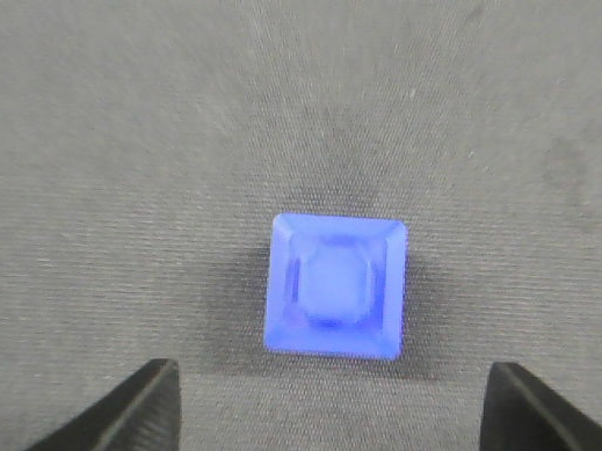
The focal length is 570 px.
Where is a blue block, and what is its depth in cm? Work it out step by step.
Position in the image: (338, 267)
Edge pixels: (331, 353), (341, 217)
Apparent size = sqrt((341 - 331)^2 + (353 - 217)^2) = 136 px
True size: about 4.6 cm
Depth = focal length * true size / apparent size = 570 * 4.6 / 136 = 19.3 cm
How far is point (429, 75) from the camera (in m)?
0.276
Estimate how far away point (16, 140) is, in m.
0.269
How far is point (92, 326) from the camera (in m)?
0.262
